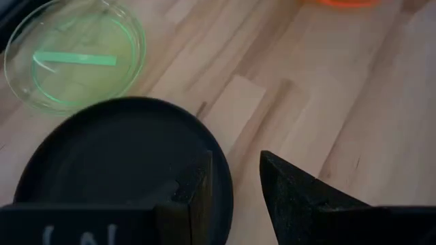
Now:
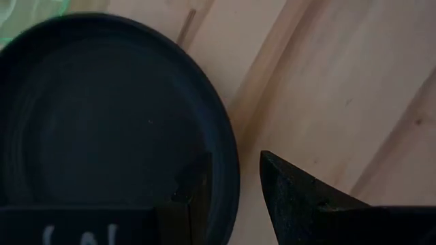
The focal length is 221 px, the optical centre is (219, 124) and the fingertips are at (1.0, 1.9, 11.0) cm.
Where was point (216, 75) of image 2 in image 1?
[218, 136]
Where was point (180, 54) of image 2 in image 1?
[196, 121]
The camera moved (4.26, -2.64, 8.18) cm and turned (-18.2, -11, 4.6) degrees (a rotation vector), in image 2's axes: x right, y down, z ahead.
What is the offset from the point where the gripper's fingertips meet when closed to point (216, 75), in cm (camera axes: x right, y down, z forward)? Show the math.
Match in image 1: (218, 136)
Lens distortion: small
With the camera's turn undone = (218, 136) rotated by (18.2, 11, -4.6) degrees = (260, 62)
Parallax in x = 260 - 216 = 44 px
Pixels from centre = 260 - 219 = 41 px
Depth = (focal length * move right - pixels from centre * move ahead) / parallax = (221 * 4.26 - 41 * 8.18) / 44 = (941.46 - 335.38) / 44 = 606.08 / 44 = 13.8 cm
Right of the camera = (x - centre x) * depth / focal length = (216 - 219) * 13.8 / 221 = -0.2 cm
Down from the camera = (y - centre y) * depth / focal length = (75 - 124) * 13.8 / 221 = -3.1 cm
From the fingertips = (right, down, depth) - fingertips = (-0.2, -3.1, 13.8) - (1.0, 1.9, 11.0) = (-1.2, -5.0, 2.8) cm
If I closed now, would that point be between the fingertips? no
